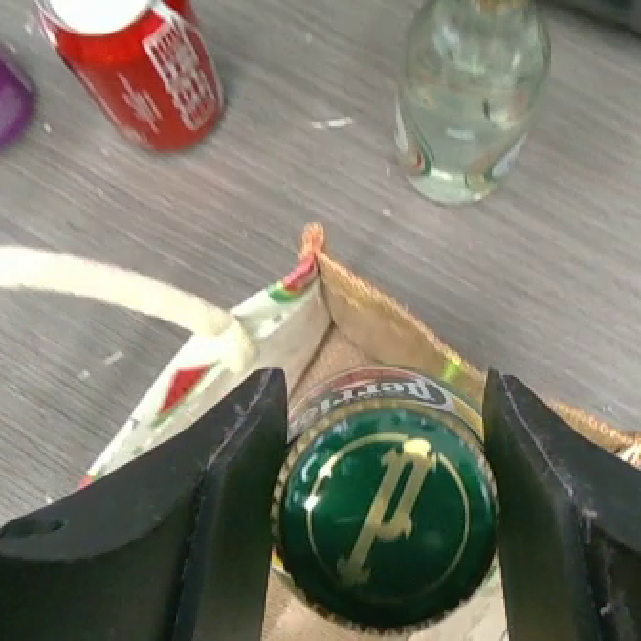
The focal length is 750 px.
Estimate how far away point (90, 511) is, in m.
0.079
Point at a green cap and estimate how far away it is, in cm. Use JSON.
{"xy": [387, 502], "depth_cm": 12.4}
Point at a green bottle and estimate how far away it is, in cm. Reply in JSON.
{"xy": [475, 69], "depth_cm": 29.0}
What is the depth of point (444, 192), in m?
0.387
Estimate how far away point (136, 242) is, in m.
0.404
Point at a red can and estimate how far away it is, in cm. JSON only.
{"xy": [119, 22], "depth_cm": 30.8}
